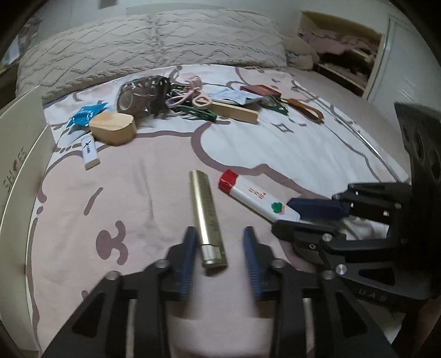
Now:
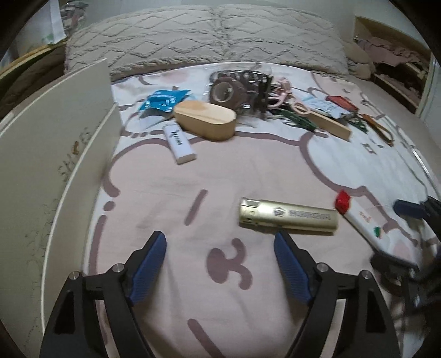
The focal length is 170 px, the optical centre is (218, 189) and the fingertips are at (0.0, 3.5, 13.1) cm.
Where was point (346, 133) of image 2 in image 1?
[253, 117]
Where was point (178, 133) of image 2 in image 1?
[89, 143]
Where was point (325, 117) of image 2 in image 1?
[229, 105]
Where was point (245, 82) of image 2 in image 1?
[145, 87]
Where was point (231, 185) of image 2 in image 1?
[122, 180]
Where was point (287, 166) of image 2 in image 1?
[172, 156]
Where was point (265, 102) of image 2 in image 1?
[162, 102]
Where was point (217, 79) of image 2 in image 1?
[123, 89]
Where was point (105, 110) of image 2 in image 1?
[38, 131]
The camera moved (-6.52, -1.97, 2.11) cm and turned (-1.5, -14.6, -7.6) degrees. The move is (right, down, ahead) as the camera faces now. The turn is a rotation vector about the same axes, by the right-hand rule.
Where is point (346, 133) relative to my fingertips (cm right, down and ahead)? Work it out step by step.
Same point in image 1: (253, 117)
Lens distortion: too large to triangulate
Depth ≈ 18.3 cm
Right of the camera ≈ 18.4 cm
Down from the camera ≈ -7.9 cm
From the fingertips = (right, down, depth) − fingertips = (18.4, -7.9, 18.3) − (0.0, 3.5, 13.1) = (18.4, -11.4, 5.2) cm
Would the fingertips close on that exact spot? no
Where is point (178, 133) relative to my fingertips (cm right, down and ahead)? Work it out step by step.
Same point in image 1: (89, 143)
Lens distortion: too large to triangulate
Depth ≈ 18.3 cm
Right of the camera ≈ -4.6 cm
Down from the camera ≈ -6.3 cm
From the fingertips = (right, down, depth) − fingertips = (-4.6, -6.3, 18.3) − (0.0, 3.5, 13.1) = (-4.6, -9.8, 5.2) cm
Would the fingertips close on that exact spot? no
